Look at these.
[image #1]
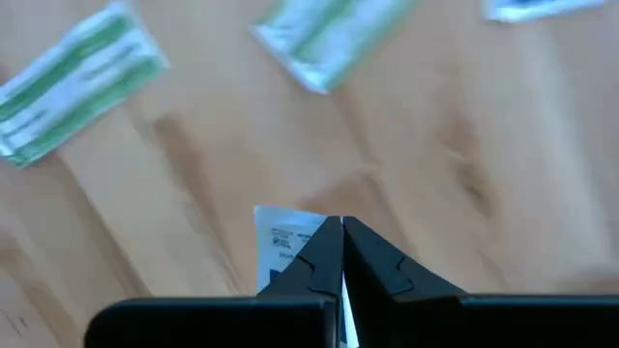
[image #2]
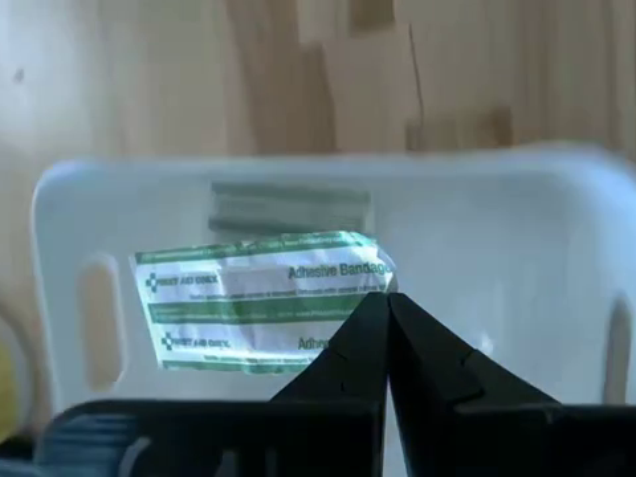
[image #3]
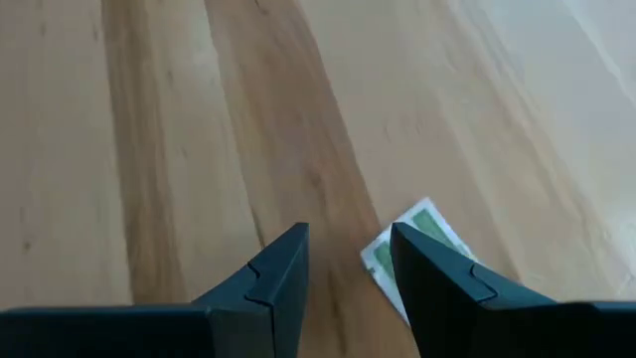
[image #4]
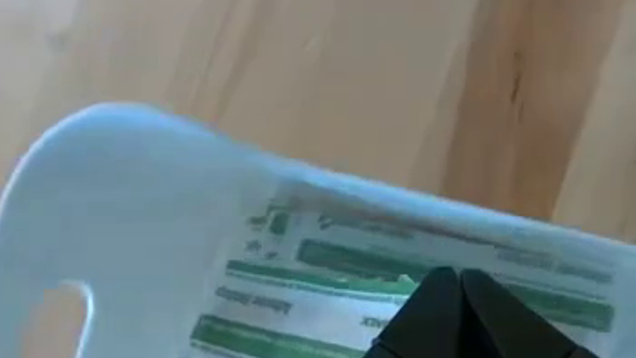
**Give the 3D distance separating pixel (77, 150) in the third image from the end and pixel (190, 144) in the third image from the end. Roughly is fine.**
Around 8 cm

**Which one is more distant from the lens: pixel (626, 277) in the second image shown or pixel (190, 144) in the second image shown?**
Pixel (190, 144) in the second image shown

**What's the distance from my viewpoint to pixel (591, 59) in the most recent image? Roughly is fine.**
Around 17 cm

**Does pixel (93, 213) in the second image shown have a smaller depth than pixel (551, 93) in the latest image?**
Nope

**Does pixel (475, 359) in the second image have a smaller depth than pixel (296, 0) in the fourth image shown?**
Yep

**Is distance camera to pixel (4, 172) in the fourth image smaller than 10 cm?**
Nope

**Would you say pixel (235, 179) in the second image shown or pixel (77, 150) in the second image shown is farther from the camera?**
Pixel (77, 150) in the second image shown

